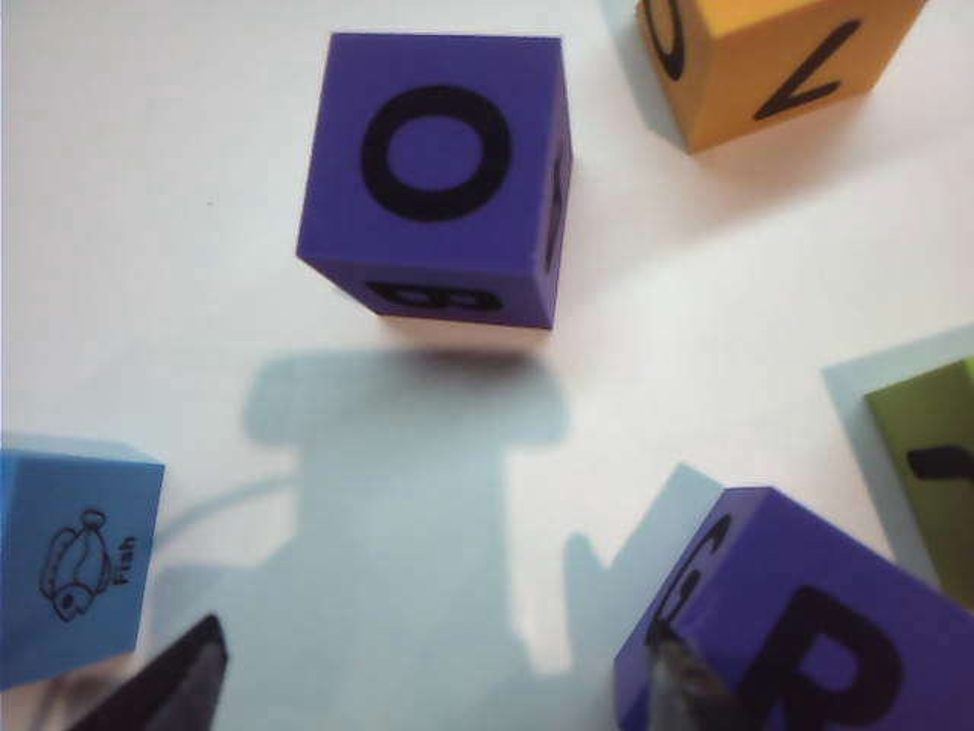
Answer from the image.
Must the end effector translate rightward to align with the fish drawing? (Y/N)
N

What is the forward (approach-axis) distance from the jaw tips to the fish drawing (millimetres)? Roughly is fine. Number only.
54

